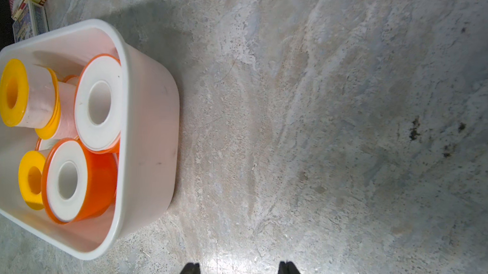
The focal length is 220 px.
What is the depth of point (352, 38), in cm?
13.4
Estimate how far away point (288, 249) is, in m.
0.152
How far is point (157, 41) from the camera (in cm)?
21.0
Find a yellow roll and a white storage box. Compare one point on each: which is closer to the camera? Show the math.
Yellow roll: pixel (35, 158), depth ≈ 22.5 cm
White storage box: pixel (62, 50), depth ≈ 20.2 cm
Depths: 20.2 < 22.5
Closer to the camera: white storage box
